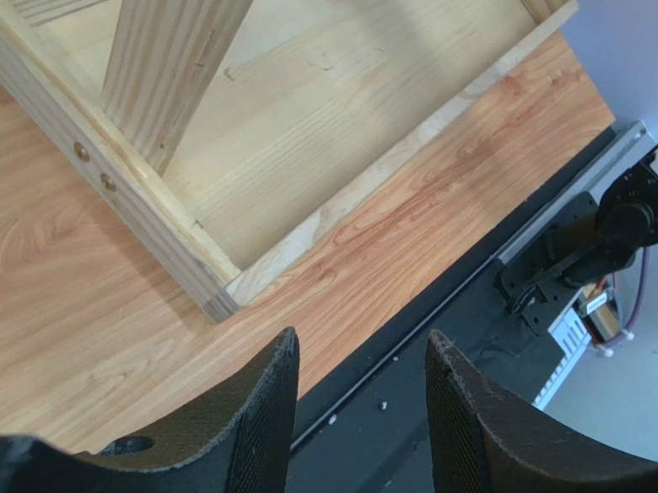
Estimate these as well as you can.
Prompt: Taking 100 mm as the threshold, is the surface at (52, 225) beyond it from the camera? Write 1 for yes and 0 for no.
Response: 1

Prompt: Is the separation between the surface at (262, 125) and the camera under 860 mm? Write 1 for yes and 0 for no.
Response: 1

Prompt: Camera distance of the surface at (296, 117)? A rough figure will do. Reply in plain English.
Response: Roughly 445 mm.

Prompt: Depth reading at the surface at (67, 98)? A rough figure will do. Reply in plain English.
Response: Close to 308 mm.

Prompt: Which is farther out, the surface at (443, 414) or the surface at (157, 103)? Reply in plain English.
Response: The surface at (157, 103) lies farther out.

Prompt: How far from the camera would you say the surface at (169, 208) is? A rough figure will do. Reply in plain English.
Response: It's about 320 mm away.

Prompt: What distance separates the surface at (296, 117) from the surface at (157, 103)? A rough figure will do. Reply in plain English.
Response: Roughly 196 mm in a straight line.

